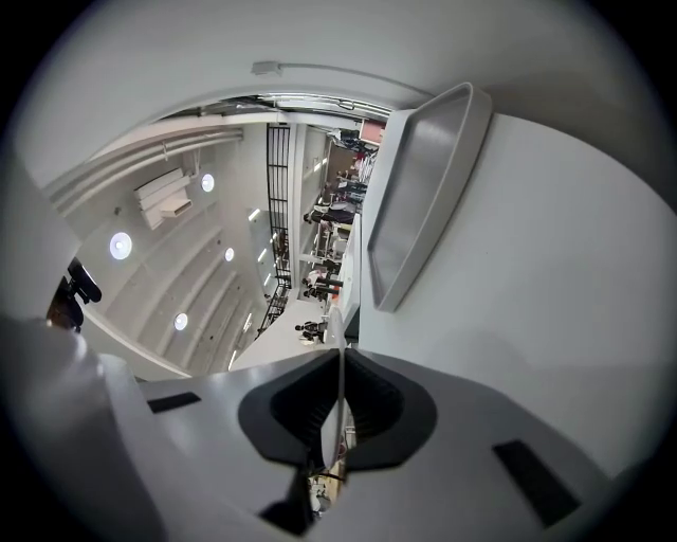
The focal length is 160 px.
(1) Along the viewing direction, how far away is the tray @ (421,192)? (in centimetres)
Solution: 21.9 cm
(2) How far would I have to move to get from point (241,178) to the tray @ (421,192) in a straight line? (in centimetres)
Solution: 577.8 cm
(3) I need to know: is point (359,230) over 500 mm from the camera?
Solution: yep
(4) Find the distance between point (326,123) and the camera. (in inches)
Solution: 107.3 in
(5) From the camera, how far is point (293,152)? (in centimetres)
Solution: 381.5 cm
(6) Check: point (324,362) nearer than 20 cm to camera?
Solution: yep
